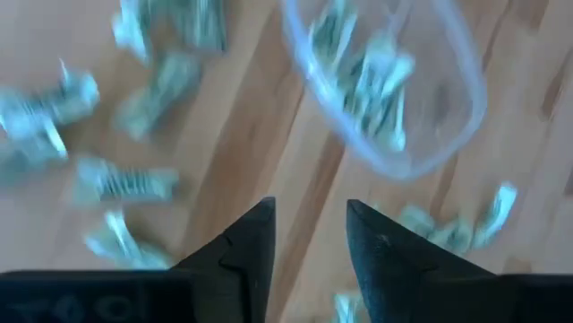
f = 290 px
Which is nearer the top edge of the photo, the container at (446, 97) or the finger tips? The container at (446, 97).
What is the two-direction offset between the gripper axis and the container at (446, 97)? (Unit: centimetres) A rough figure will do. 12 cm to the right and 3 cm up.
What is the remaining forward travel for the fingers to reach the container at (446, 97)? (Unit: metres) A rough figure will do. 0.14 m.
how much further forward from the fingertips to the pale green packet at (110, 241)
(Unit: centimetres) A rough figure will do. 5 cm.
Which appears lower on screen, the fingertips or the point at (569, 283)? The point at (569, 283).
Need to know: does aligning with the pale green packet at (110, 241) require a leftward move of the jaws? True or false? True.
